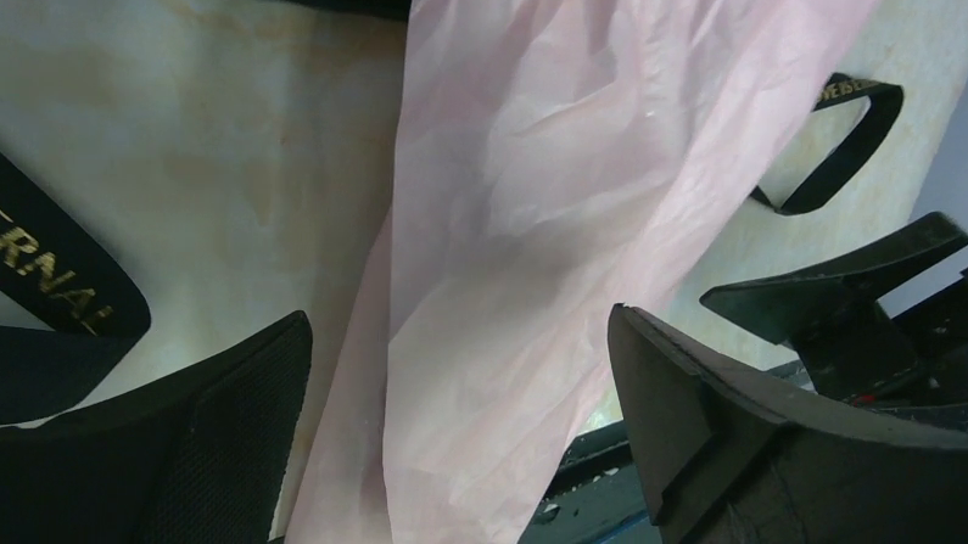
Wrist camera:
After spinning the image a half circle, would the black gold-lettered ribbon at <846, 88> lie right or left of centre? left
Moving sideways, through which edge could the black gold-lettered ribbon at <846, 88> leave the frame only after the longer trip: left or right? left
